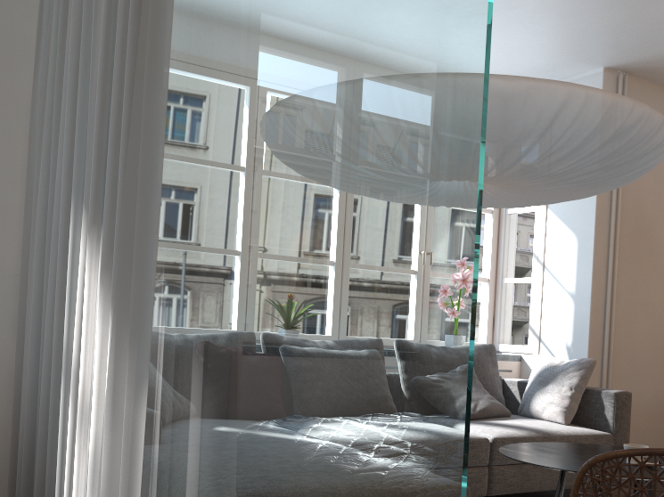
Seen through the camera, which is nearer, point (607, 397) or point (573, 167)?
point (573, 167)

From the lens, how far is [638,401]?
5436 mm

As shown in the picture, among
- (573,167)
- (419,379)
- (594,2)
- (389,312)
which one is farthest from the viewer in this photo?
(594,2)

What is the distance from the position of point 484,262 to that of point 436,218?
32795 mm

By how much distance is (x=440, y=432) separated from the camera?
1043 millimetres

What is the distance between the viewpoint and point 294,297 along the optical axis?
1449mm

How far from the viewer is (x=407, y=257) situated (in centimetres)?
115

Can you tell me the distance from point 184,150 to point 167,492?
86cm

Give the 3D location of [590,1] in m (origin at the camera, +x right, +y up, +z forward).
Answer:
(1.41, 1.34, 4.42)

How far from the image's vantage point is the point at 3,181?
3.45 meters

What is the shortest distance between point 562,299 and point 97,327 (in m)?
4.01

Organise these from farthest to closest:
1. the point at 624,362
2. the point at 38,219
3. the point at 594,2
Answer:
1. the point at 624,362
2. the point at 594,2
3. the point at 38,219

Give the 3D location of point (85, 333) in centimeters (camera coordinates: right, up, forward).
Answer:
(-71, -25, 228)

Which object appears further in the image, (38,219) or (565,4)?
(565,4)

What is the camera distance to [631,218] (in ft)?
18.0

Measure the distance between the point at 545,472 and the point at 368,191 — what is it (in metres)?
3.37

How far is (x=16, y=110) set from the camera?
350 centimetres

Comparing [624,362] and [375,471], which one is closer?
[375,471]

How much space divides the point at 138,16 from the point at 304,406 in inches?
48.5

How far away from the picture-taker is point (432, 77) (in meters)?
1.15

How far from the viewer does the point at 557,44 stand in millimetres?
5070

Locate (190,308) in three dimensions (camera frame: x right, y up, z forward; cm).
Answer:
(-34, -15, 191)

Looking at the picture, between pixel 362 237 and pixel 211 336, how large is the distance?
641mm
